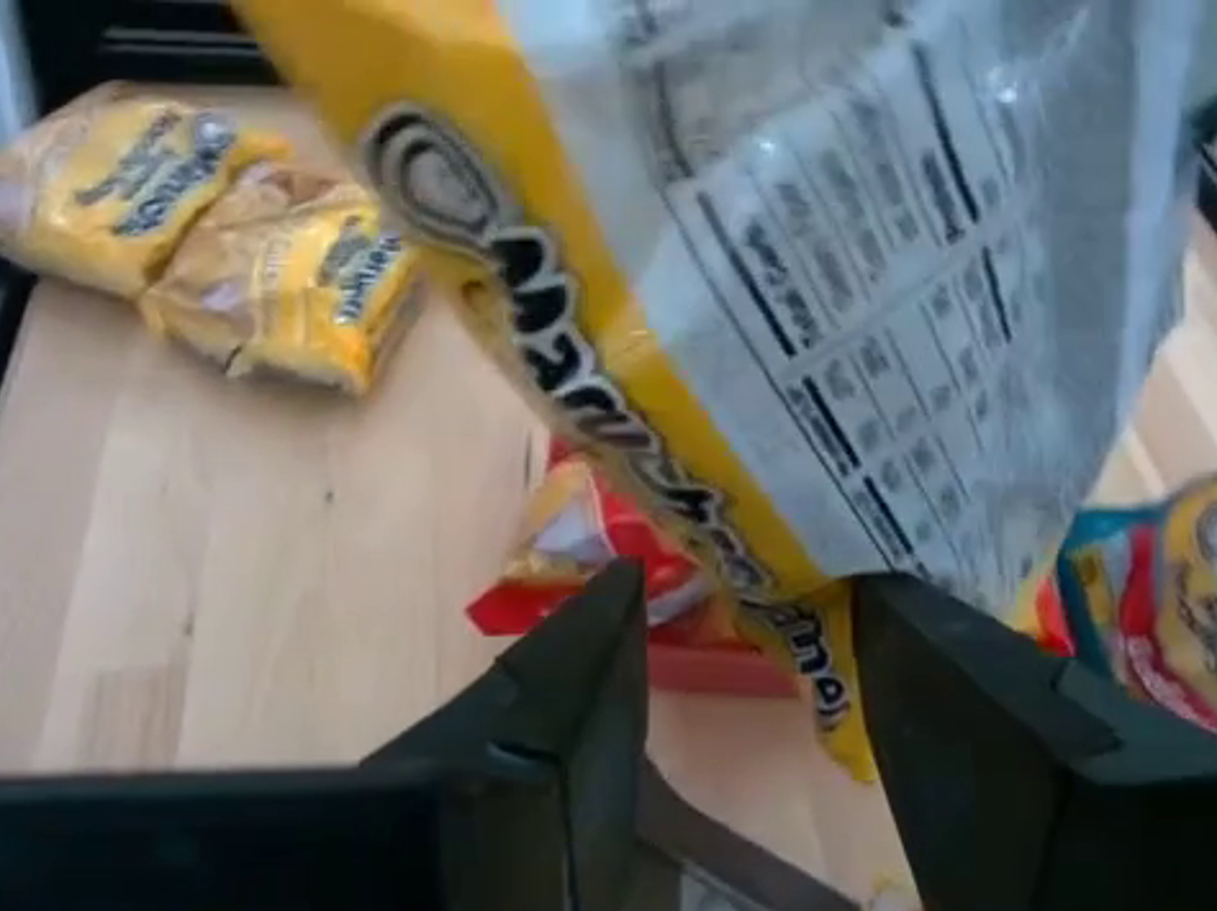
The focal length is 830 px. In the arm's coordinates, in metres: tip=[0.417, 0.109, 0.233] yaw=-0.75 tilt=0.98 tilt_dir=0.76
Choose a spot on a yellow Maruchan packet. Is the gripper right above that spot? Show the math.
Yellow Maruchan packet: pixel (86, 201)
Where the gripper would land: (764, 602)
Error right in the picture ≈ -0.282 m
Error up in the picture ≈ 0.280 m
Picture right, in the arm's axes = (cos(yaw), sin(yaw)) = (cos(-0.75), sin(-0.75)) = (0.732, -0.682)
Picture up, in the arm's axes = (-sin(yaw), cos(yaw)) = (0.682, 0.732)
Move = error right · picture right + error up · picture up = -0.282 · (0.732, -0.682) + 0.280 · (0.682, 0.732) = (-0.015, 0.397) m
Target = tip + move = (0.417, 0.109) + (-0.015, 0.397) = (0.402, 0.506) m
Length of the move = √((-0.015)² + 0.397²) = 0.397 m
Lined up (within 0.02 m)? 0.397 ≥ 0.02, so no
